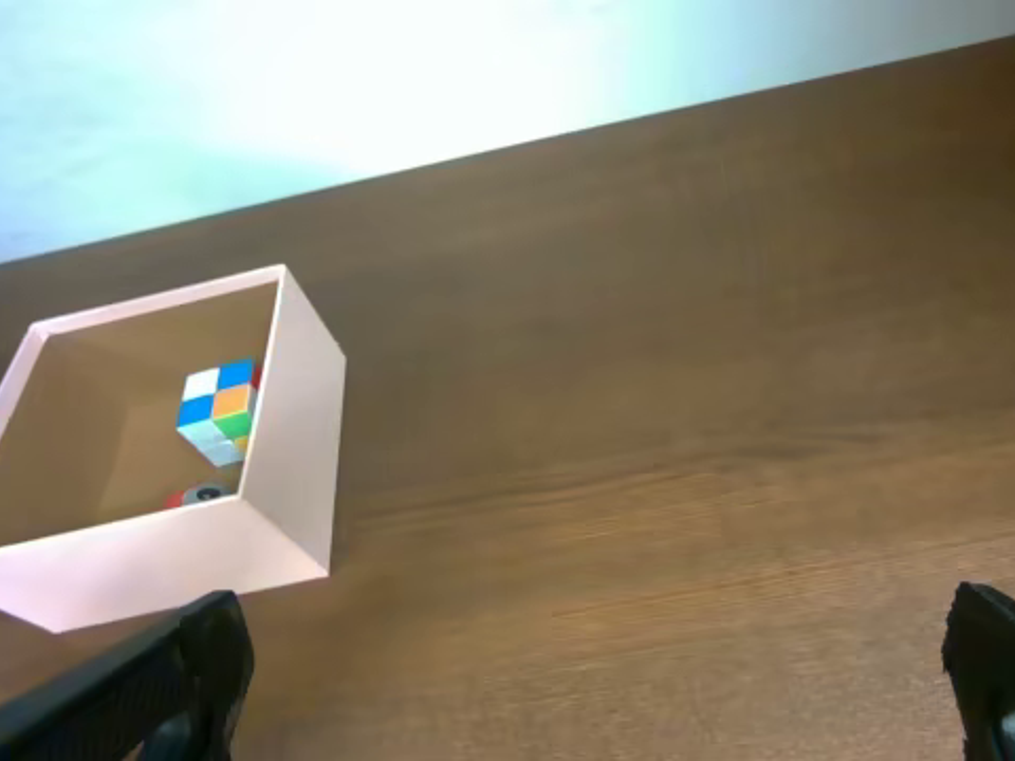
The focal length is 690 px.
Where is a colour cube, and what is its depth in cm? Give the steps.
Pixel: (216, 394)
Endpoints: (208, 460), (224, 364)
Span in the image = √((224 − 208)² + (460 − 364)²) = 97 px
Physical span ≈ 6.9 cm
Depth = focal length × physical span ÷ span in the image = 690 × 6.9 ÷ 97 = 49.1 cm
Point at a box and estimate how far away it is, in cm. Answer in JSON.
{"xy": [58, 542], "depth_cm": 35.7}
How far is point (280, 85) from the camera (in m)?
0.632
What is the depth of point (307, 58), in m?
0.617
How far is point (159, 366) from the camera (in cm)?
52.1
